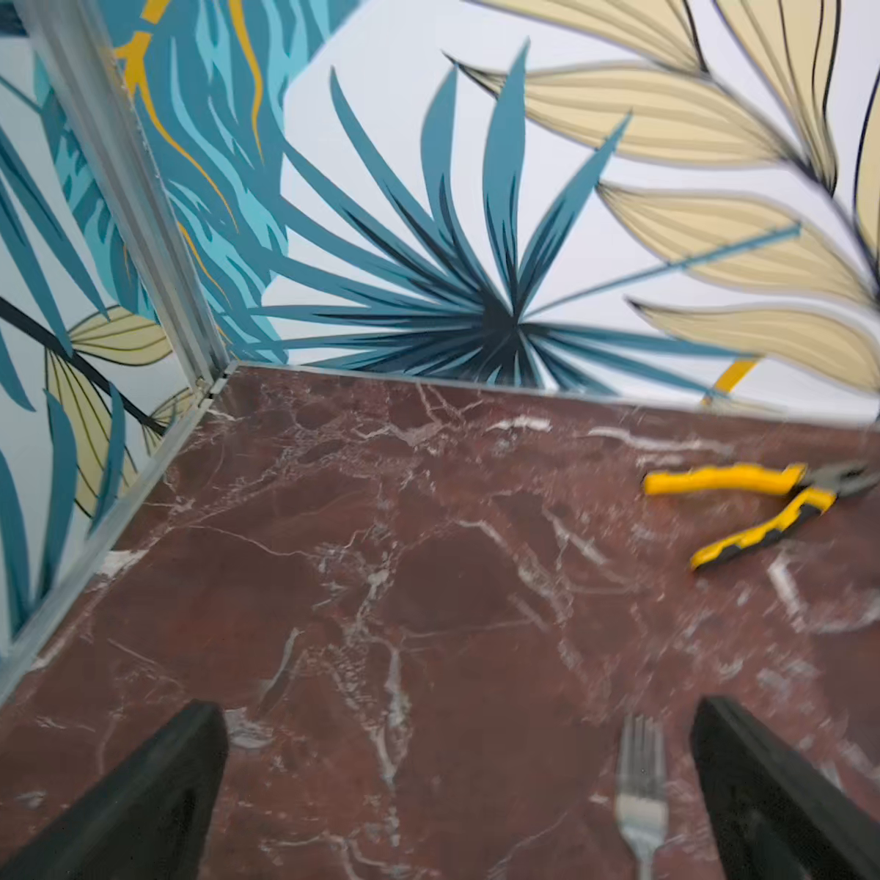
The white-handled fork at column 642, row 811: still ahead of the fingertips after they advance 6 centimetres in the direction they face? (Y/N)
Y
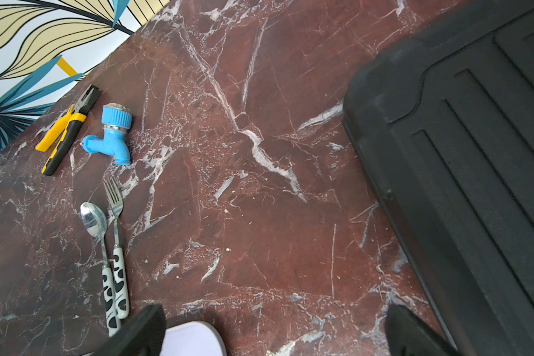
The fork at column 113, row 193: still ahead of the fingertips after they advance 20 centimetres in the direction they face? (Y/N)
Y
